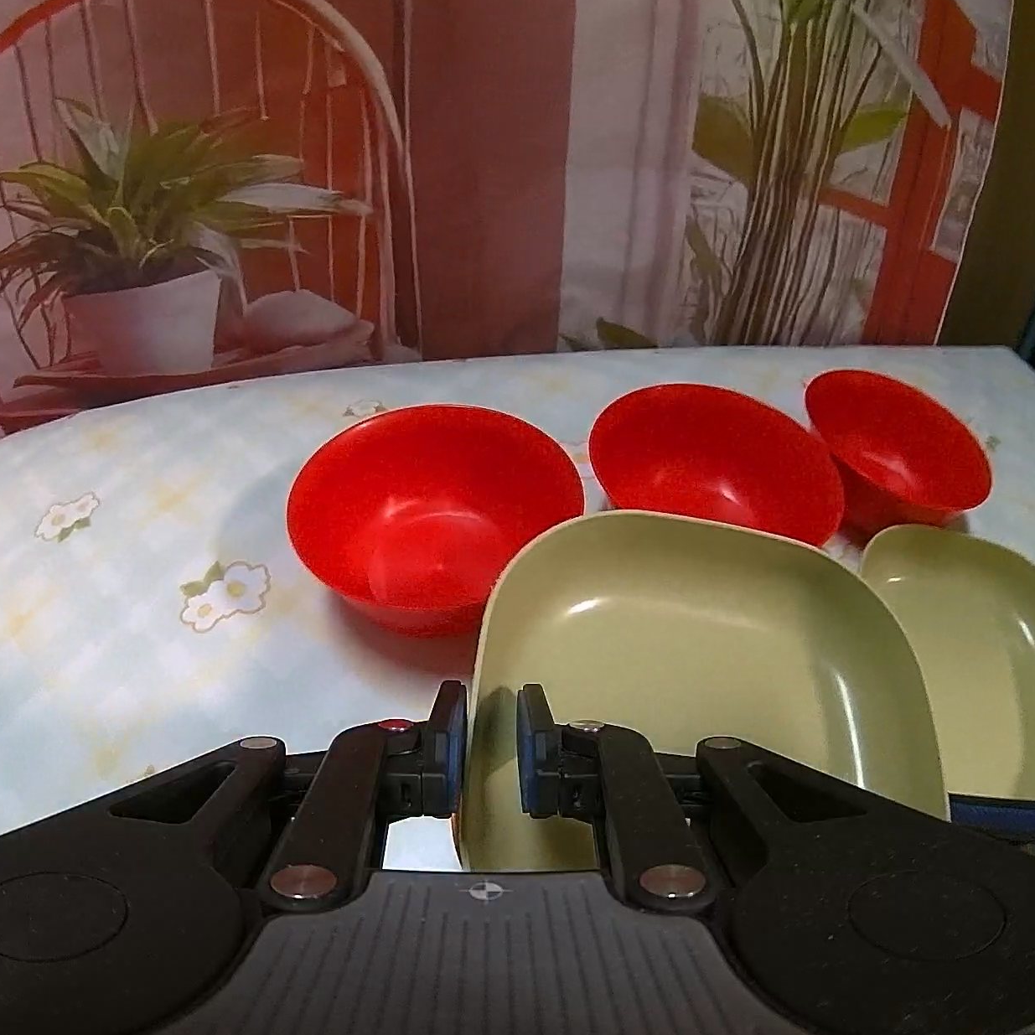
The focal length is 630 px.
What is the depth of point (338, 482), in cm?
26.3
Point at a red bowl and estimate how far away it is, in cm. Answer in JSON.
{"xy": [408, 513], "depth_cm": 28.7}
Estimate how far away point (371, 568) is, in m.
0.269
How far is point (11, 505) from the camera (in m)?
0.317
